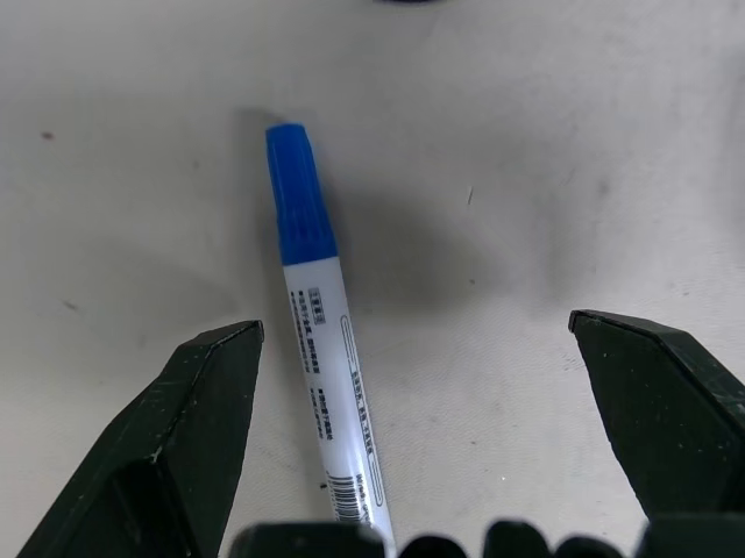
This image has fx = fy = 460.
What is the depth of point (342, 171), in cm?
11.2
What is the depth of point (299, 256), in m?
0.105
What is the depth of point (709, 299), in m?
0.122
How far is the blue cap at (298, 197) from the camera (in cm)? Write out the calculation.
True span: about 3.2 cm
Edges: (286, 125), (310, 261)
Span in the image = sqrt((310 - 286)^2 + (261 - 125)^2) = 138 px
Distance = focal length * true span / span in the image = 460 * 3.2 / 138 = 10.7 cm
